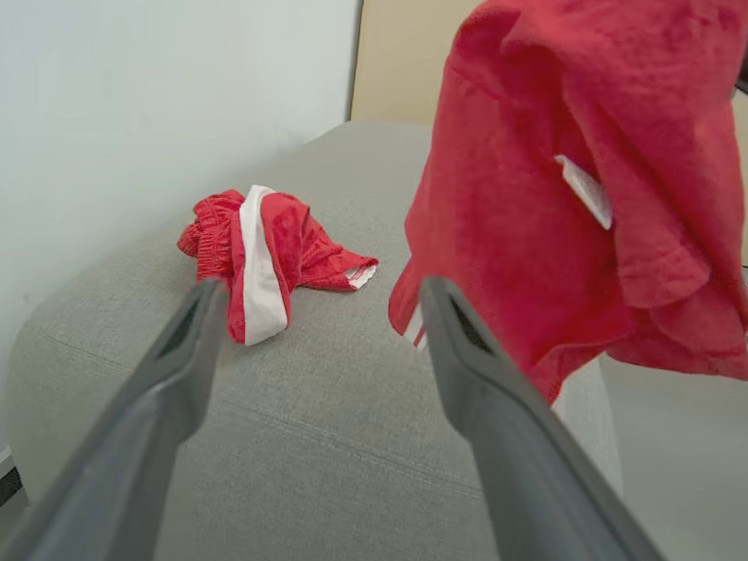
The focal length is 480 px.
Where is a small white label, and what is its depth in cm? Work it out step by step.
Location: (582, 182)
Opposite edges: (560, 155), (612, 219)
Size in the image = √((612 − 560)² + (219 − 155)²) = 82 px
True size ≈ 3.1 cm
Distance from the camera = focal length × true size ÷ size in the image = 480 × 3.1 ÷ 82 = 18.1 cm
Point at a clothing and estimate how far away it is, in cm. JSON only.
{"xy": [599, 48], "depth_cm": 15.9}
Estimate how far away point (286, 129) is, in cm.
118.1
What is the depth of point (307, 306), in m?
0.440
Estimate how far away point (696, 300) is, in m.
0.180
